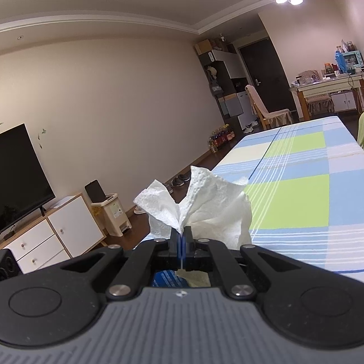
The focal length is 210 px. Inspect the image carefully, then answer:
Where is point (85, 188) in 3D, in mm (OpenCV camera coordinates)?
(-1055, 69, 2114)

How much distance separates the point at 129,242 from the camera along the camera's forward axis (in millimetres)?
1941

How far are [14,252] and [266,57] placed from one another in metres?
6.673

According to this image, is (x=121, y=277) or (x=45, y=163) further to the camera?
(x=45, y=163)

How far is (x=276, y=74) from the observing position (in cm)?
493.5

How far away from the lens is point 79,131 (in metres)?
2.180

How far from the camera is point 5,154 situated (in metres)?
1.346

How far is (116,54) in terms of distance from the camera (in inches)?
104.03

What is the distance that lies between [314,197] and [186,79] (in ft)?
13.580

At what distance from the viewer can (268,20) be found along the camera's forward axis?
316.1 centimetres

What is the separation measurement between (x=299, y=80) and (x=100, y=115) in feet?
9.112

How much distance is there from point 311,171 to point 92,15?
3.071 meters

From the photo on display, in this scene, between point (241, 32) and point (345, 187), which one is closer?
point (345, 187)

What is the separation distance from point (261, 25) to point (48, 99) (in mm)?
5230

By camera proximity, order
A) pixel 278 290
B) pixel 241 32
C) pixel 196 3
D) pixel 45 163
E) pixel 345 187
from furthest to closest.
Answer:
pixel 241 32 → pixel 196 3 → pixel 45 163 → pixel 345 187 → pixel 278 290

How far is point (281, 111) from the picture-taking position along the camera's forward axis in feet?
9.351

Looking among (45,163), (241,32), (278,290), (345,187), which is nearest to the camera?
(278,290)

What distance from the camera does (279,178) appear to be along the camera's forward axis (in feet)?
1.305

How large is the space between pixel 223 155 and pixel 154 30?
2636 mm

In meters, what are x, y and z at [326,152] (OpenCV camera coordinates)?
(0.337, -0.070, 0.401)

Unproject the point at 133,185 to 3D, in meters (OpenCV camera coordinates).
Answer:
(-0.641, 0.049, 2.700)

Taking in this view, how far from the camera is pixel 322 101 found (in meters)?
2.899

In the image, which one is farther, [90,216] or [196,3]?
[196,3]
